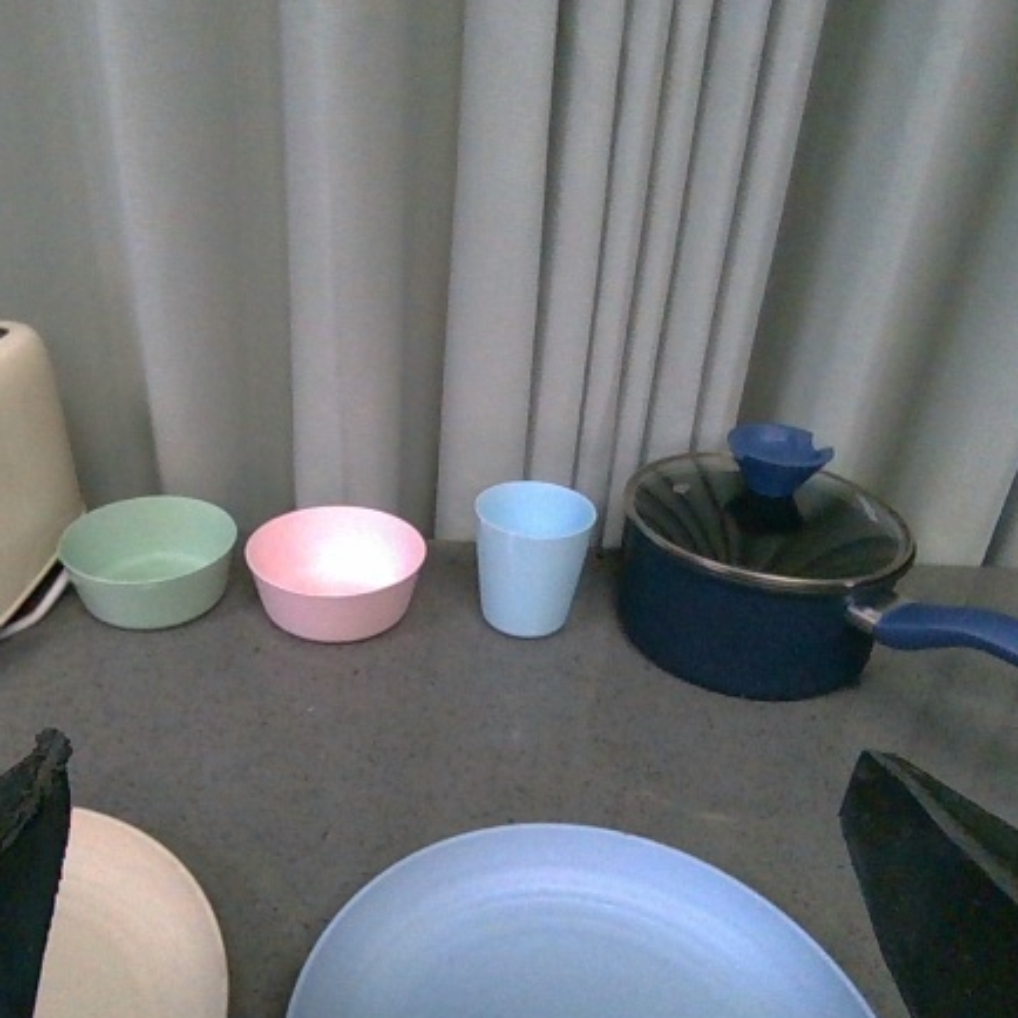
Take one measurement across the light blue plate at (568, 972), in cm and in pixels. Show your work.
Physical size ≈ 20.9 cm
Opposite edges: (303, 972), (840, 972)
Apparent size = 840 - 303 = 537 px
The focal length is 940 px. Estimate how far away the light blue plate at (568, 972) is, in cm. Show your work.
Distance from the camera = focal length * physical size / apparent size = 940 * 20.9 / 537 = 36.6 cm
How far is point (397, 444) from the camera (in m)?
0.683
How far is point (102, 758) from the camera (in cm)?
50.0
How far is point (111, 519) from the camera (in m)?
0.657
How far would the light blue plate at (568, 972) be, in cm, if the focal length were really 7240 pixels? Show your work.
Distance from the camera = focal length * physical size / apparent size = 7240 * 20.9 / 537 = 281.8 cm
